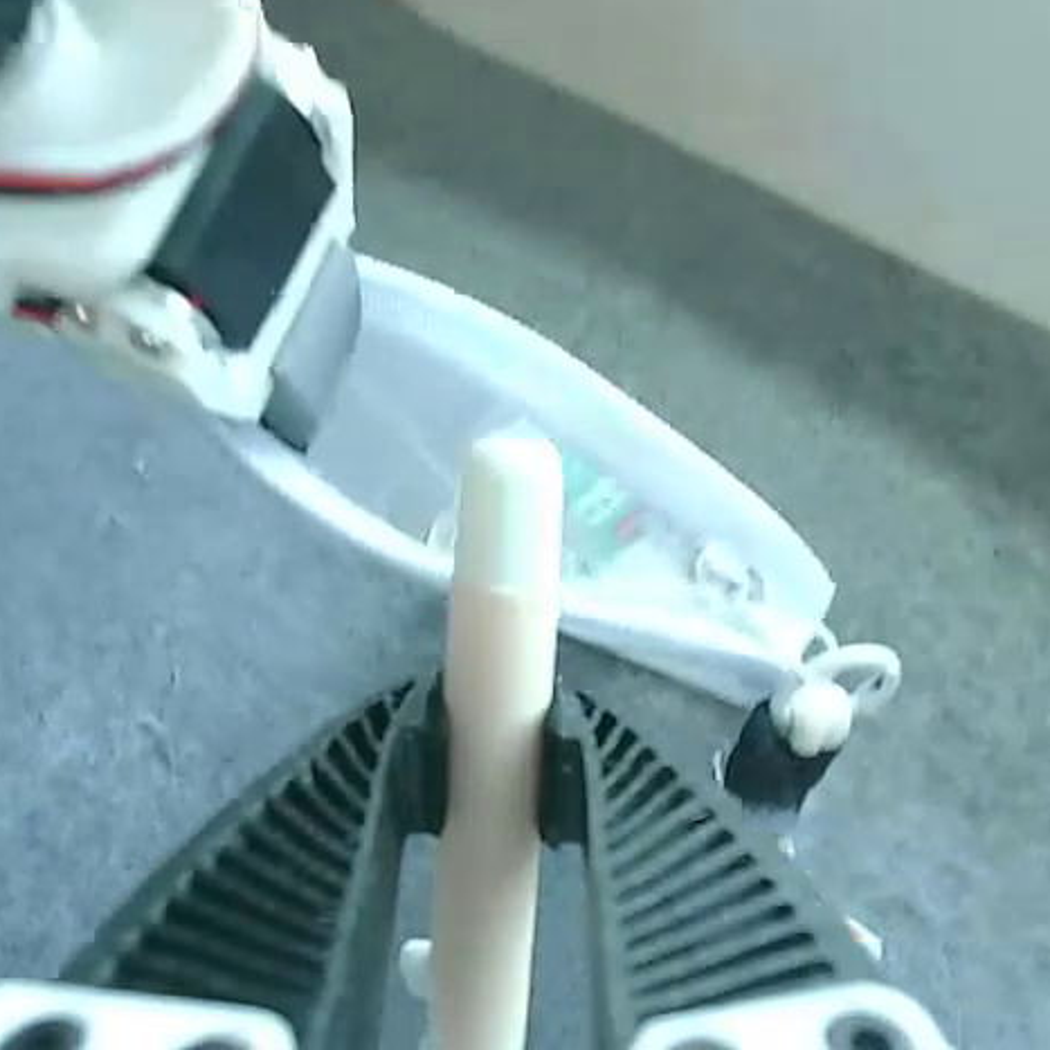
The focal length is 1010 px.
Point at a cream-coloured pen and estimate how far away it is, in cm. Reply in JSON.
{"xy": [493, 621], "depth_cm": 12.3}
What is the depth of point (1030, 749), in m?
0.342
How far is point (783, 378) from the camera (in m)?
0.451
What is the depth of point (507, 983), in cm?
13.2
